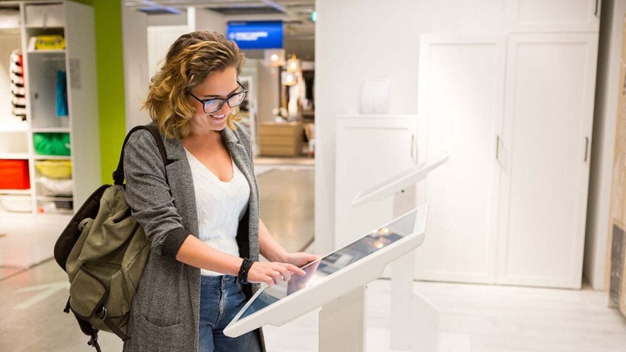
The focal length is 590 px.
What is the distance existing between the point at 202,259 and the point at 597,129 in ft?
13.4

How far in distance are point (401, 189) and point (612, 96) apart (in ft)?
8.42

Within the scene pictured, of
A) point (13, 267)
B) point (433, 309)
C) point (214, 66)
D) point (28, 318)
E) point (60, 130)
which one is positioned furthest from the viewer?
point (60, 130)

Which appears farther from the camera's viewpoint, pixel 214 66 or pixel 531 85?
pixel 531 85

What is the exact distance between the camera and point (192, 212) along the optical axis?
1617 millimetres

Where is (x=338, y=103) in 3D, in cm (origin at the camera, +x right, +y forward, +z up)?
(23, 514, 63)

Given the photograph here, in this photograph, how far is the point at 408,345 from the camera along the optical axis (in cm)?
343

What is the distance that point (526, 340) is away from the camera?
12.1ft

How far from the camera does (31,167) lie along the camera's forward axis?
7.36 m

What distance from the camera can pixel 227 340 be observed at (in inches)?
69.6

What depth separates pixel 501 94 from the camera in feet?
14.7

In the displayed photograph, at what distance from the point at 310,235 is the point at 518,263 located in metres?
2.42

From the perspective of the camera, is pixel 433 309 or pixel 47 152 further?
pixel 47 152

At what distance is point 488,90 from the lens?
4.51m

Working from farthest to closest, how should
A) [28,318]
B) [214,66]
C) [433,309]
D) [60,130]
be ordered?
[60,130] > [28,318] > [433,309] > [214,66]

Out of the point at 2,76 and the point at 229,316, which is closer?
the point at 229,316

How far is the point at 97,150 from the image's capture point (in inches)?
300

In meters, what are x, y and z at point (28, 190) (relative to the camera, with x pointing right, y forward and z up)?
(-3.58, 7.45, -0.18)

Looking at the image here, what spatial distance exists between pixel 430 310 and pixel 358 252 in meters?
2.14

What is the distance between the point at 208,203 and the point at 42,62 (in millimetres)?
6682

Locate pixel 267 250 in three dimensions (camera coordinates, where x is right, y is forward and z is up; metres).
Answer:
(-0.14, 1.89, -0.24)

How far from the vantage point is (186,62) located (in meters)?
1.58

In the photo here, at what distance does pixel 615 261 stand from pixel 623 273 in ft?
0.58
